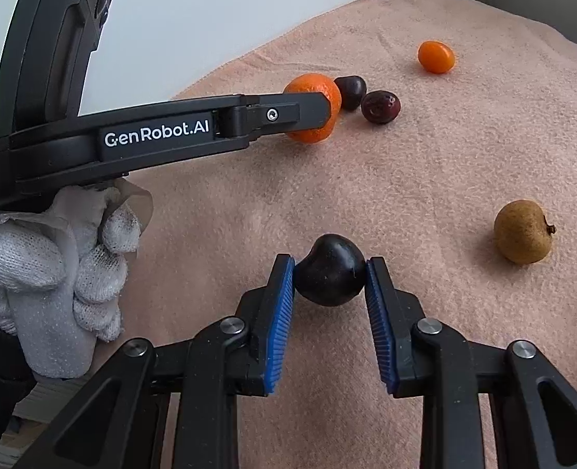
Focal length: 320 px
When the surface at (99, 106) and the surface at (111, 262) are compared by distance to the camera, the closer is the surface at (111, 262).
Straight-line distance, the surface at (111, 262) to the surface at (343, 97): 16.9 centimetres.
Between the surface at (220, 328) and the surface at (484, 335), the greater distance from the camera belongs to the surface at (484, 335).
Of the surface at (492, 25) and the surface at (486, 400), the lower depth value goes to the surface at (486, 400).
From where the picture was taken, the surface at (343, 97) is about 19.3 centimetres away.
